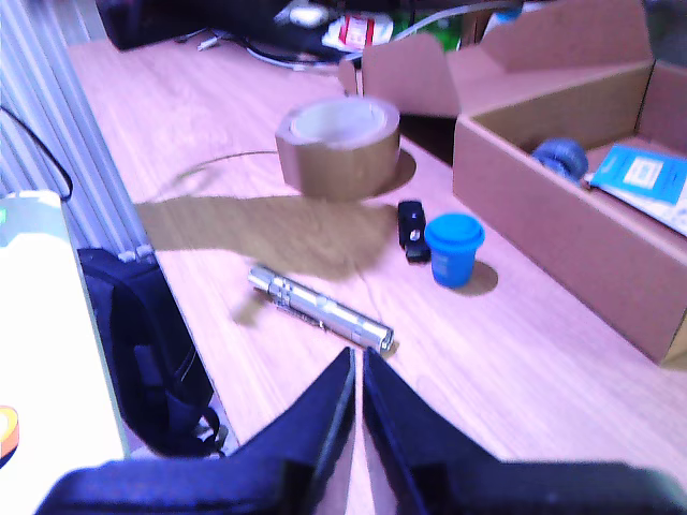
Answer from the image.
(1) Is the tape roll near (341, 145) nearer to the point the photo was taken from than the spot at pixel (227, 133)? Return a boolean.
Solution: True
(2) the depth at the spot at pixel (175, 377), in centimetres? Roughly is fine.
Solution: ~104 centimetres
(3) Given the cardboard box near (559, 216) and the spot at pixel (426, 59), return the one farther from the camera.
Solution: The spot at pixel (426, 59)
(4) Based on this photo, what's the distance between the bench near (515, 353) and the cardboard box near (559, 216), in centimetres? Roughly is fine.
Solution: ~9 centimetres
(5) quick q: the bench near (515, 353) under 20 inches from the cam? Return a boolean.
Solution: True
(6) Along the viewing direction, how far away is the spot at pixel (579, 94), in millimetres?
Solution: ~409 millimetres
